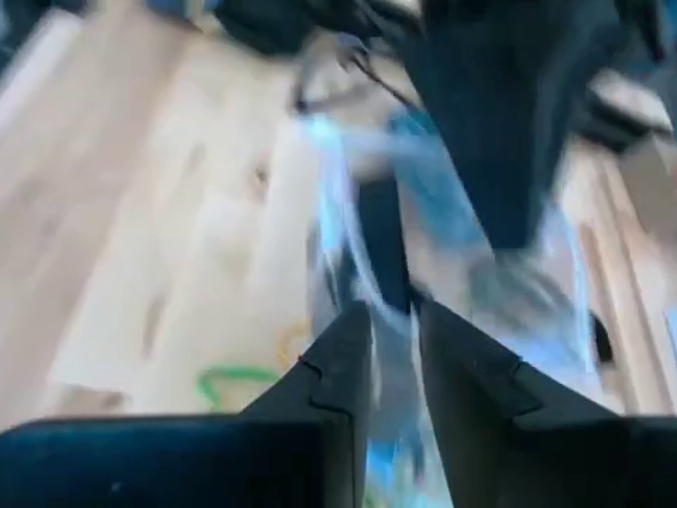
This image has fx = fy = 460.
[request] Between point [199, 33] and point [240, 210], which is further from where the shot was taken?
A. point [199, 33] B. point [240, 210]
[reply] A.
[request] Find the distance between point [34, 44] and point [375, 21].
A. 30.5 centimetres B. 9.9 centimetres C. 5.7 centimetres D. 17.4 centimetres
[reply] A.
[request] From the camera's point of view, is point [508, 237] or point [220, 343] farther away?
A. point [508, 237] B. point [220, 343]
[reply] B.
